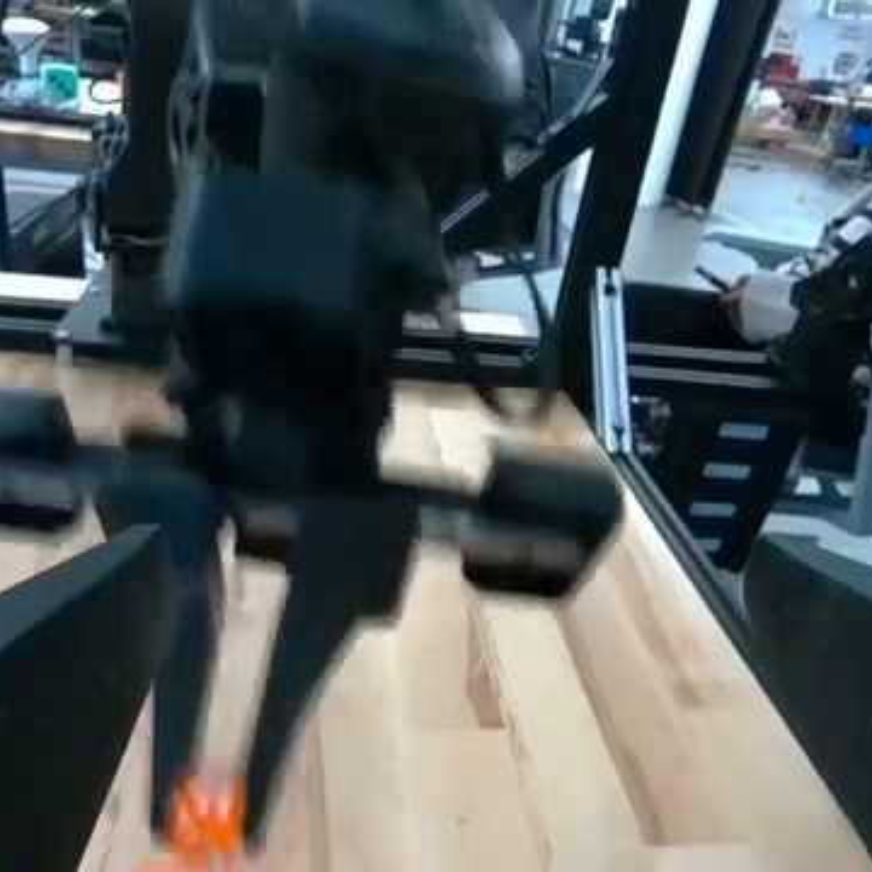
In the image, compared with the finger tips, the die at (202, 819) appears lower.
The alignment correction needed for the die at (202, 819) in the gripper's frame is 55 millimetres to the left and 93 millimetres down.
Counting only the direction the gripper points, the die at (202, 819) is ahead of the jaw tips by 48 millimetres.
